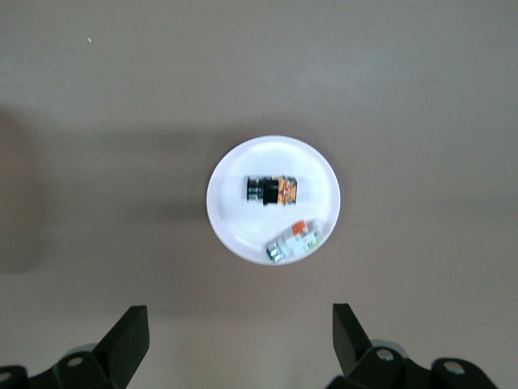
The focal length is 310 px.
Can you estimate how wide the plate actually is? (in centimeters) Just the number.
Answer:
18.4
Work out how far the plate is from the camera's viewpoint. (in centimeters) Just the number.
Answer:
45.4
